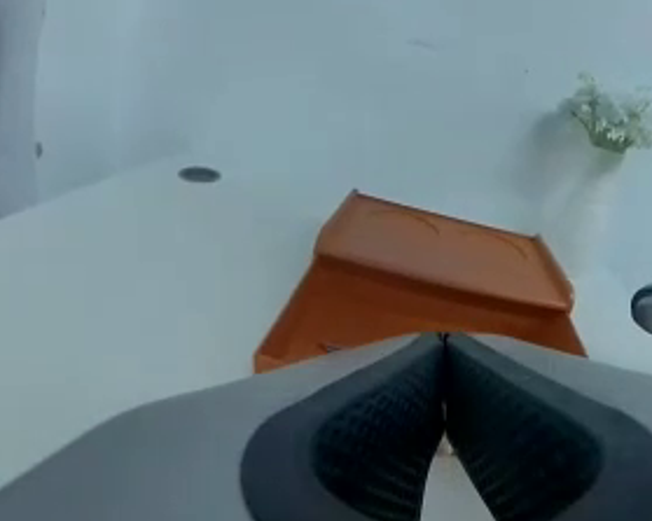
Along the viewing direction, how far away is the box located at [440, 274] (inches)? 12.7 inches
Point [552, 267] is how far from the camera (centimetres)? 34.0 centimetres
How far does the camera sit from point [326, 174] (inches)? 25.5 inches
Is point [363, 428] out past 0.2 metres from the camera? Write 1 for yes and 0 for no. 0
